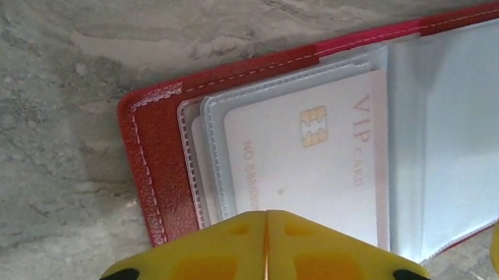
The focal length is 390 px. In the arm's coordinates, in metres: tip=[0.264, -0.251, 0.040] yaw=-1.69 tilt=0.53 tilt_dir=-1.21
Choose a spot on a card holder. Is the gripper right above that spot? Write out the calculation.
Card holder: at (159, 146)
Where the gripper would land: (238, 202)
Offset right in the image ≈ -0.019 m
Offset up in the image ≈ 0.019 m
Image right, in the arm's axes = (cos(yaw), sin(yaw)) = (cos(-1.69), sin(-1.69)) = (-0.119, -0.993)
Image up, in the arm's axes = (-sin(yaw), cos(yaw)) = (0.993, -0.119)
Move = offset right × image right + offset up × image up = -0.019 × (-0.119, -0.993) + 0.019 × (0.993, -0.119) = (0.021, 0.017) m
New position = tip + move = (0.264, -0.251) + (0.021, 0.017) = (0.285, -0.234) m
Length of the move = √(0.021² + 0.017²) = 0.027 m
Lined up (within 0.02 m)? 0.027 ≥ 0.02, so no
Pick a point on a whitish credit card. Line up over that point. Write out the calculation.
Whitish credit card: at (300, 165)
Where the gripper would land: (238, 202)
Offset right in the image ≈ 0.020 m
Offset up in the image ≈ 0.006 m
Image right, in the arm's axes = (cos(yaw), sin(yaw)) = (cos(-1.69), sin(-1.69)) = (-0.119, -0.993)
Image up, in the arm's axes = (-sin(yaw), cos(yaw)) = (0.993, -0.119)
Move = offset right × image right + offset up × image up = 0.020 × (-0.119, -0.993) + 0.006 × (0.993, -0.119) = (0.004, -0.021) m
New position = tip + move = (0.264, -0.251) + (0.004, -0.021) = (0.268, -0.272) m
Length of the move = √(0.004² + (-0.021)²) = 0.021 m
Lined up before the move (within 0.02 m)? 0.021 ≥ 0.02, so no
